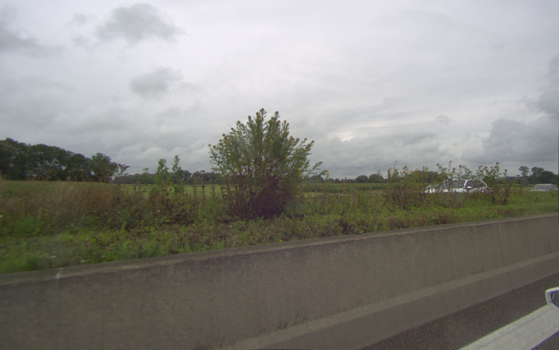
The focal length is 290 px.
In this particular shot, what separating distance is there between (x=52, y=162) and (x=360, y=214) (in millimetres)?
4142

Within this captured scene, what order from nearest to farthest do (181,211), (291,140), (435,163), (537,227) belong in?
(181,211) → (291,140) → (537,227) → (435,163)

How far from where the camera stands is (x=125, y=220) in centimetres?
333

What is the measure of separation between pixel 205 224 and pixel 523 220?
4.97 m

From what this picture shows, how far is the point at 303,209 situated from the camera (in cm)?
460

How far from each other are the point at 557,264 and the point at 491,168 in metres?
3.63

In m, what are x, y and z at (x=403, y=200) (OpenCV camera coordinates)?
(2.62, 0.48, 6.14)

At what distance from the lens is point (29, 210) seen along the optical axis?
10.2 feet

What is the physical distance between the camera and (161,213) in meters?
3.81

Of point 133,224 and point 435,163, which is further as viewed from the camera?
point 435,163

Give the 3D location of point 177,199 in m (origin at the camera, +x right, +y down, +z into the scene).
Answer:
(-1.53, 0.31, 4.21)

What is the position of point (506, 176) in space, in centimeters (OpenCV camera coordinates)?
(627, -1, 800)

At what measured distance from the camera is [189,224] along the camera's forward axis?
3600mm

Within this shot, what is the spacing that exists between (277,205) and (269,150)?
2.84 ft

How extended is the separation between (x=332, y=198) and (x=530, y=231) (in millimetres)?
3217

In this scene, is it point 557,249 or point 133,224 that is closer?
point 133,224

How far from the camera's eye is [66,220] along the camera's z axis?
3.13m

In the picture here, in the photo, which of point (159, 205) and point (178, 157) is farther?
point (178, 157)

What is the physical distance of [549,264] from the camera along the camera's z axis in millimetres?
4721

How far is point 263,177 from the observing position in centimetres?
416

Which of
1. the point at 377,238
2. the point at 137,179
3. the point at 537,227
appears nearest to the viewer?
the point at 377,238

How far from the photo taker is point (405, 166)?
21.1ft

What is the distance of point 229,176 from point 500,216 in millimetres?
4189
